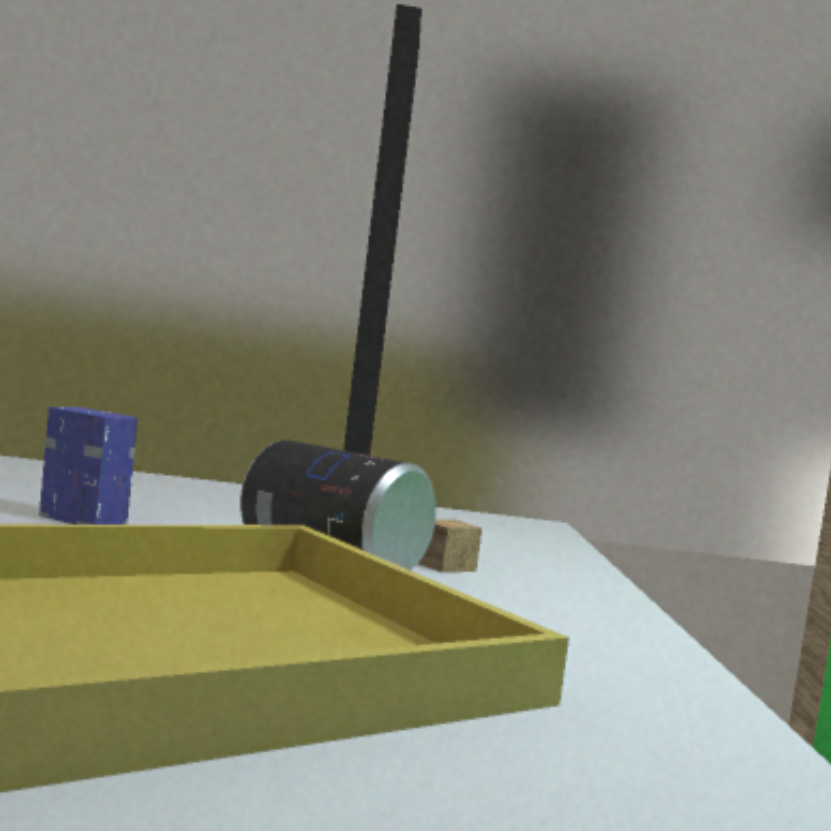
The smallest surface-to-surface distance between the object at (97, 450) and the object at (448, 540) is 19.9 cm.
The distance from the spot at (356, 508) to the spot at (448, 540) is 9.2 cm.
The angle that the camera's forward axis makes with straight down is 87°.
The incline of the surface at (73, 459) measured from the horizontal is 90°.
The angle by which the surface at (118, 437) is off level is 90°.
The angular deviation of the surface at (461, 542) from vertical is 0°.
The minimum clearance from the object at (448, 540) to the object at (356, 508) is 1.4 cm.
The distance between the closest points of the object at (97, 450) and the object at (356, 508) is 8.8 cm.
